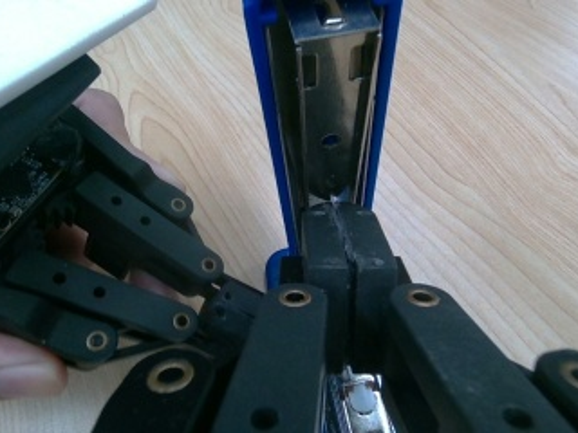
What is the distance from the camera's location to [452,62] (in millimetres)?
250

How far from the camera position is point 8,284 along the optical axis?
3.86 inches

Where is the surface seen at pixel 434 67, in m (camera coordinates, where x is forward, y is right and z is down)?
(0.249, 0.094, -0.096)

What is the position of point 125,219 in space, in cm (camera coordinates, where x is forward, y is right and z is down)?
(11.9, -4.9, 0.1)

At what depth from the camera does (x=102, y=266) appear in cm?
14.0

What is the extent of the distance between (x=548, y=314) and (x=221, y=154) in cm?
17.7

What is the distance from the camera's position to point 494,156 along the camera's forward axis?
0.206 meters

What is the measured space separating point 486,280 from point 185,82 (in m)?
0.215

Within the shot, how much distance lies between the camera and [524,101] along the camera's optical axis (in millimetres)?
226

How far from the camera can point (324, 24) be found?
0.230 feet

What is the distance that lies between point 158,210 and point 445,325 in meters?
0.096

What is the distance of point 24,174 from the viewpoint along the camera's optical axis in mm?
104

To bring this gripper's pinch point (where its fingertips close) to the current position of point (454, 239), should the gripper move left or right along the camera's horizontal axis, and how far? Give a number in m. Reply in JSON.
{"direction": "right", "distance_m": 0.065}

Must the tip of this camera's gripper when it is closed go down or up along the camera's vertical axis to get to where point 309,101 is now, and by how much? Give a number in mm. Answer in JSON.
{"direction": "up", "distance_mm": 30}

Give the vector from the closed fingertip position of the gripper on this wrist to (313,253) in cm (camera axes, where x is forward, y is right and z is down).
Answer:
(-3.1, -0.8, 0.1)

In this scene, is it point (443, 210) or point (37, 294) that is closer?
point (37, 294)

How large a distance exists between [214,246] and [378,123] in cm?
12.4

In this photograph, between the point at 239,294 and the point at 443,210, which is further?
the point at 443,210

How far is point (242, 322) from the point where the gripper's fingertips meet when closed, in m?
0.040

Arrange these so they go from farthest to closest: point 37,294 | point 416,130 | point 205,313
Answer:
point 416,130, point 205,313, point 37,294

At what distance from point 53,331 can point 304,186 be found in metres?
0.072

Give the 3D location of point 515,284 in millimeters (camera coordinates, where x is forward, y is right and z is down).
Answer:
(167, 99, 30)

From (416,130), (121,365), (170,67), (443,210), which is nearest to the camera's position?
(121,365)

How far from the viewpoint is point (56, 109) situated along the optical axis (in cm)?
8.4

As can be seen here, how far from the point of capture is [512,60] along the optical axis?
24.7 centimetres

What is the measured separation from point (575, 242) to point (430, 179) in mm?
71

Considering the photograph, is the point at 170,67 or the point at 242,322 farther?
the point at 170,67
